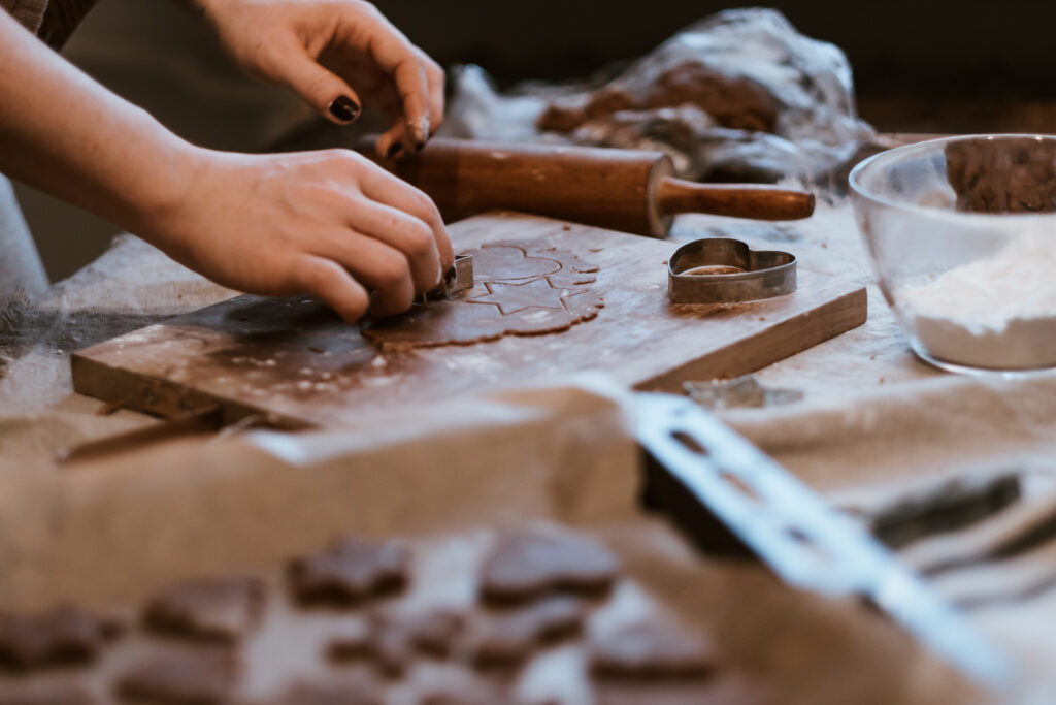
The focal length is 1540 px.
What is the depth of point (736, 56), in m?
1.25
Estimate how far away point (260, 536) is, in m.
0.60
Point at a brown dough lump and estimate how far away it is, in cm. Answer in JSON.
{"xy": [673, 93], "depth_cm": 122.9}
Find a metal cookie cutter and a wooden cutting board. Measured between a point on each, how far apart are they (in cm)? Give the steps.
Metal cookie cutter: pixel (728, 273), depth ≈ 84.6 cm
Wooden cutting board: pixel (369, 379), depth ≈ 74.7 cm
Offset in the image plane ≈ 19.5 cm
Depth offset = 84.6 − 74.7 = 9.9 cm
Total distance = √(offset in the image plane² + depth offset²) = √(19.5² + 9.9²) = 21.9 cm
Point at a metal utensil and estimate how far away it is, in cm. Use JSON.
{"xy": [791, 526], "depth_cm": 57.2}
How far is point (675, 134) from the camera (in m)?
1.13
